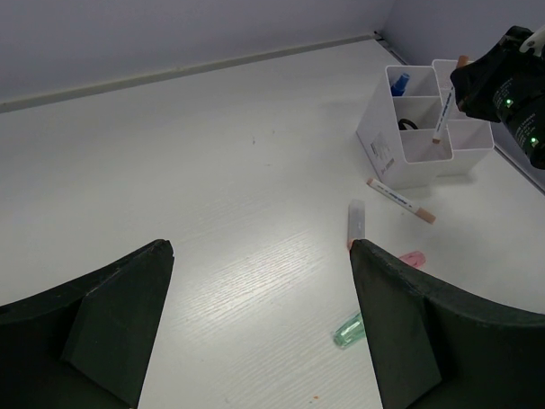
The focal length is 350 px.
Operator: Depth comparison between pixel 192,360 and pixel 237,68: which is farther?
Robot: pixel 237,68
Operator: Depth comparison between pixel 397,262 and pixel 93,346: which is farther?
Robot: pixel 397,262
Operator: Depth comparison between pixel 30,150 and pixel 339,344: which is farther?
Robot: pixel 30,150
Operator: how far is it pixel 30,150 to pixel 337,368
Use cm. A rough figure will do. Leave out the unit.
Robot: 51
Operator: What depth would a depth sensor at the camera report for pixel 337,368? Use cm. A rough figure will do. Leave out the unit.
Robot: 41
